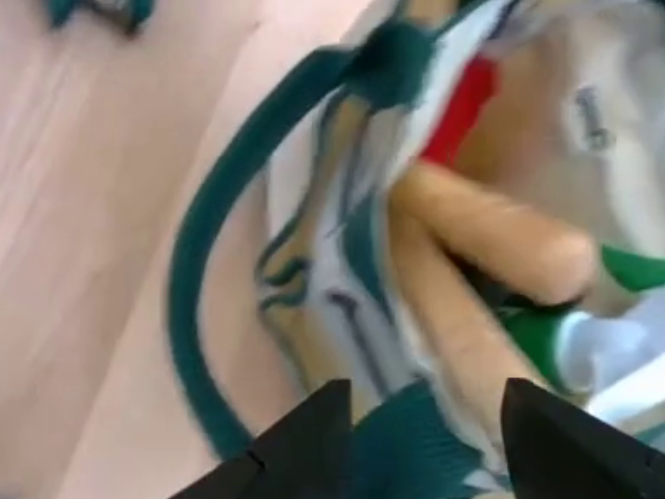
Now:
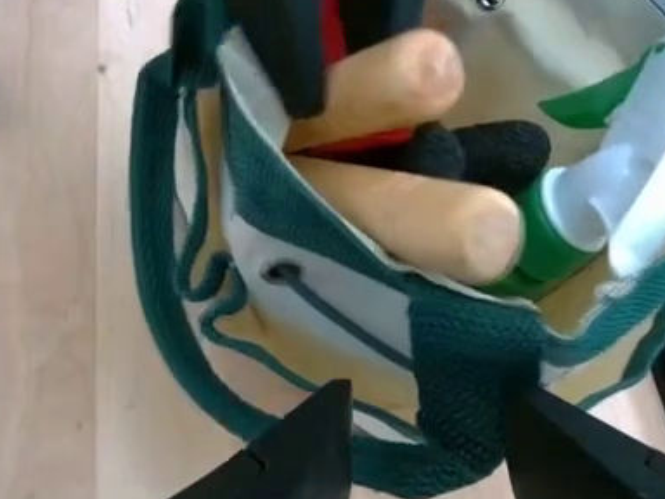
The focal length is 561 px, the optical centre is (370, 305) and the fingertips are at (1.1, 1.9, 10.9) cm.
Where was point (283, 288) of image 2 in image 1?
[336, 309]
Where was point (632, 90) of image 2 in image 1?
out of view
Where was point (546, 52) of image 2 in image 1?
[623, 207]
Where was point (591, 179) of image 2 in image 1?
[603, 338]
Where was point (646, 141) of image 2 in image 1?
[659, 334]
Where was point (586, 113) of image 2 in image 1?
[629, 276]
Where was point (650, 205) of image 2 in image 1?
[635, 386]
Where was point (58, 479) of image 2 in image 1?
[73, 368]
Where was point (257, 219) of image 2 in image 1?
[345, 255]
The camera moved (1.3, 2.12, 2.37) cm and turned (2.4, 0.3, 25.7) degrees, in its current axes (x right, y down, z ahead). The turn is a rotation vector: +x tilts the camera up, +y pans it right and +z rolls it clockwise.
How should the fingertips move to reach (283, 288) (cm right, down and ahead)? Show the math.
In image 1: (336, 309)
Lens distortion: small
Without the rotation = (336, 309) rotated by (-2.4, -0.3, -25.7) degrees = (343, 347)
Disparity in x = 343 - 283 = 60 px
Pixels from centre = 343 - 370 = -27 px
Depth = (focal length · move right - pixels from centre · move ahead) / disparity = (561 · 1.3 - (-27) · 2.37) / 60 = (729.3 - (-63.99)) / 60 = 793.29 / 60 = 13.2 cm
Right of the camera = (x - centre x) · depth / focal length = (283 - 370) · 13.2 / 561 = -2.0 cm
Down from the camera = (y - centre y) · depth / focal length = (288 - 305) · 13.2 / 561 = -0.4 cm
Offset = (right, down, depth) - fingertips = (-2.0, -0.4, 13.2) - (1.1, 1.9, 10.9) = (-3.1, -2.3, 2.3) cm
Between the fingers? no
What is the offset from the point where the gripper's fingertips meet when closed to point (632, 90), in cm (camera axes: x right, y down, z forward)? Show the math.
In image 1: out of view, so can't triangulate
Depth by eye ≈ 15.4 cm
Right of the camera = (x - centre x) · depth / focal length = (632 - 370) · 15.4 / 561 = 7.2 cm
Down from the camera = (y - centre y) · depth / focal length = (90 - 305) · 15.4 / 561 = -5.9 cm
Offset = (right, down, depth) - fingertips = (7.2, -5.9, 15.4) - (1.1, 1.9, 10.9) = (6.1, -7.8, 4.5) cm
Between the fingers? no
